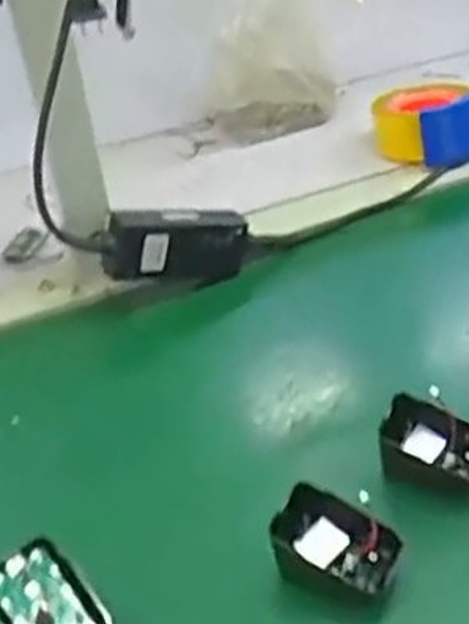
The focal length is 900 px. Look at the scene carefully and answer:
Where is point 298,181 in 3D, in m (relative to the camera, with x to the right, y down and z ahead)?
(0.066, -0.135, 0.922)

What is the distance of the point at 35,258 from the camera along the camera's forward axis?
821mm

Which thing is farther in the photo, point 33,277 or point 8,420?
point 33,277

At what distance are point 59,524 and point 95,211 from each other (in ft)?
0.763

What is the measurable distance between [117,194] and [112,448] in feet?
1.131

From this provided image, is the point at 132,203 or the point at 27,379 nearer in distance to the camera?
the point at 27,379

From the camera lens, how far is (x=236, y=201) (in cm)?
93.2

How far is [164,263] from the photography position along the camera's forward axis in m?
0.716

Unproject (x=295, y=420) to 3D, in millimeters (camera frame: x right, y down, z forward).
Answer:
(45, 79, 671)

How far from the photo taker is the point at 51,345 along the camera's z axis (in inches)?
26.48

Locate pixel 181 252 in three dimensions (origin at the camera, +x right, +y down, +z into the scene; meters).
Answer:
(-0.042, -0.048, 0.725)

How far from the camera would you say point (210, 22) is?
1.044m

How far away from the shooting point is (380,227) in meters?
0.871

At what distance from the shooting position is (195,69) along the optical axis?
43.92 inches

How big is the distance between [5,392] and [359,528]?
0.281 m

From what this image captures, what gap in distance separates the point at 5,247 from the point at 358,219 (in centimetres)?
32.7

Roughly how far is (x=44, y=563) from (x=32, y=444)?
15.5 centimetres

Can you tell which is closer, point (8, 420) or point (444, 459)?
point (444, 459)

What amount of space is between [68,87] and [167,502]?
1.005 ft

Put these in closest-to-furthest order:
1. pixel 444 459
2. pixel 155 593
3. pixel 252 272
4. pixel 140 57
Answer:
pixel 444 459 → pixel 155 593 → pixel 252 272 → pixel 140 57

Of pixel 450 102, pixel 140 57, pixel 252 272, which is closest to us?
pixel 252 272

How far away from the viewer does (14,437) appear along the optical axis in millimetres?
651

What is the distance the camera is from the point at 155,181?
0.922 m
